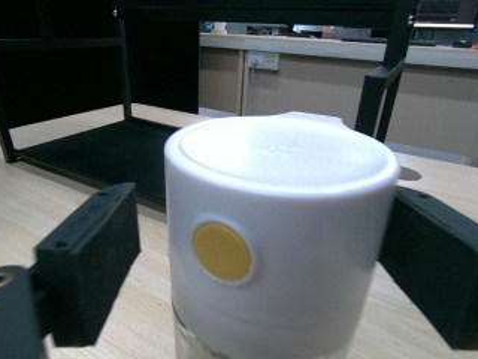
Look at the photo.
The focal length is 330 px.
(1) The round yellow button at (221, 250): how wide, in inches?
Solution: Approximately 0.5 inches.
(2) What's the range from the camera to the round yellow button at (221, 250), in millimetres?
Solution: It's about 68 millimetres away.
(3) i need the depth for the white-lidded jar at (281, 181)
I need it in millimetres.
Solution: Around 63 millimetres.
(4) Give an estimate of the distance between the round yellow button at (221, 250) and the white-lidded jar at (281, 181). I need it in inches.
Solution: The distance is about 0.8 inches.
